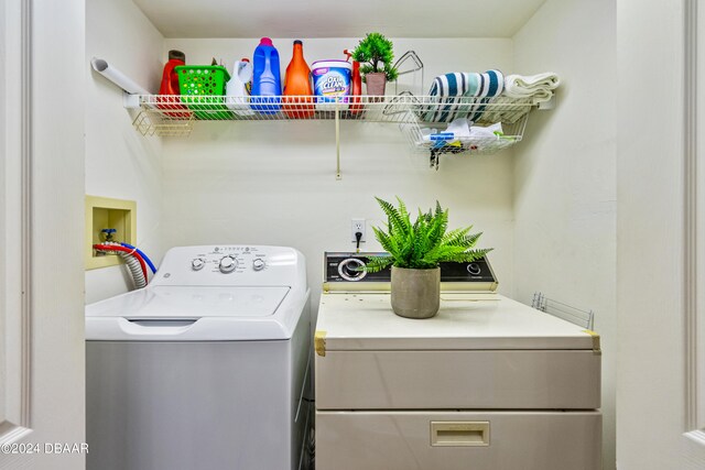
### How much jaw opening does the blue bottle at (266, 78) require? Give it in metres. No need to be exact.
0.1 metres

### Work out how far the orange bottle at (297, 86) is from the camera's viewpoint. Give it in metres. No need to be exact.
1.4 metres

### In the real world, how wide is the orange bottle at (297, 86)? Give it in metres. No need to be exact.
0.1 metres

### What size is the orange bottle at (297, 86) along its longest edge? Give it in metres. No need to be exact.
0.3 metres

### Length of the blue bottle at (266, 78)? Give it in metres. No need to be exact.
0.3 metres

